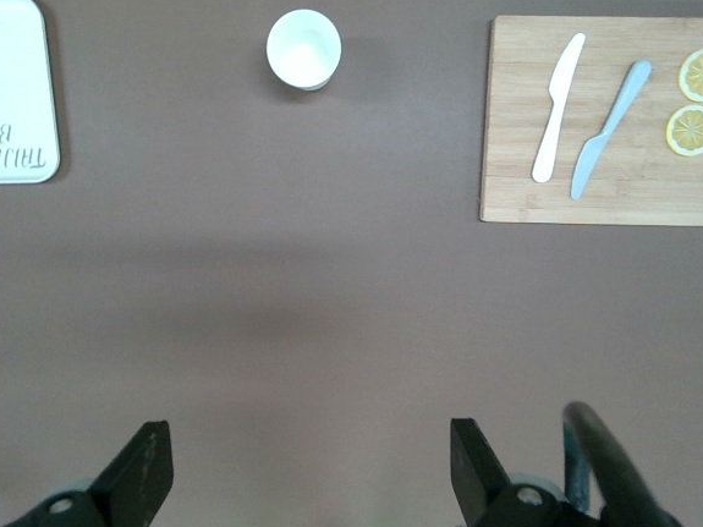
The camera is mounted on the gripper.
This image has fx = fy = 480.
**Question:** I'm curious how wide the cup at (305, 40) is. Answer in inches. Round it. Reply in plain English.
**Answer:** In reality, the cup at (305, 40) is 3 in wide.

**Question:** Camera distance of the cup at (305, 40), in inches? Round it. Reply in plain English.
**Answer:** The cup at (305, 40) has a depth from the camera of 20 in.

